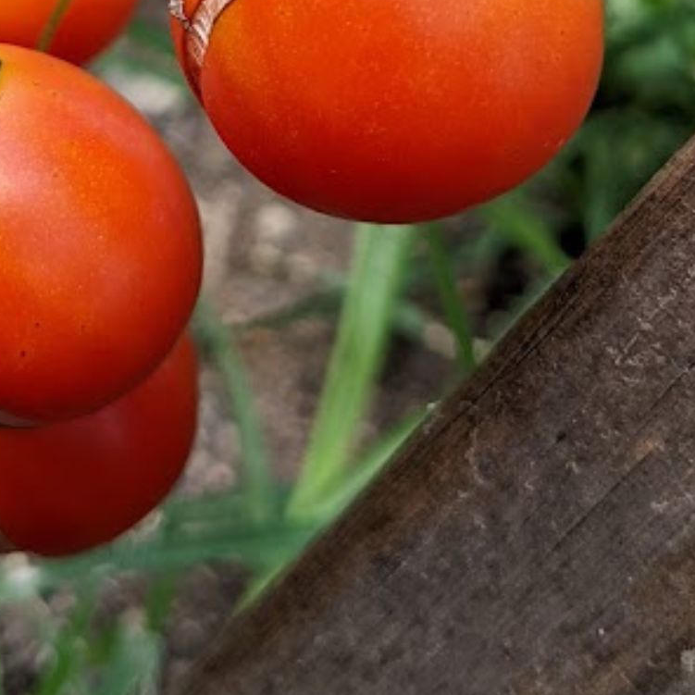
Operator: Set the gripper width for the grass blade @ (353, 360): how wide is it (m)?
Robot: 0.007
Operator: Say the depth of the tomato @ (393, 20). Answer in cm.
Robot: 20.7
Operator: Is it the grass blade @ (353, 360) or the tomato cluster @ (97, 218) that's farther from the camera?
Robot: grass blade
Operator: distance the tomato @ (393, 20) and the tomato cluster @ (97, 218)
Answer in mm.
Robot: 37
